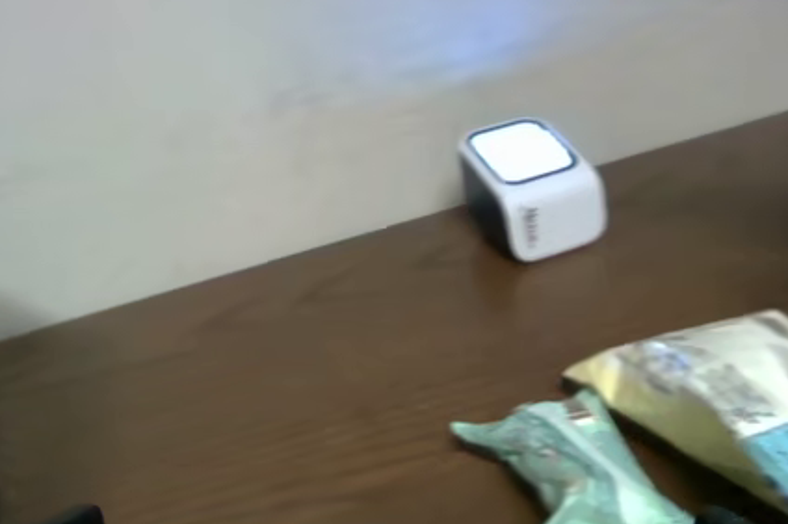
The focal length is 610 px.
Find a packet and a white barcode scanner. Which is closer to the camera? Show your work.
Packet: at (616, 523), depth ≈ 25.2 cm
White barcode scanner: at (532, 186), depth ≈ 47.7 cm
Comparison: 25.2 < 47.7
Closer to the camera: packet
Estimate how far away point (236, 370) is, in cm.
44.6
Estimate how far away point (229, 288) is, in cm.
56.1
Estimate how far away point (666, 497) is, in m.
0.282
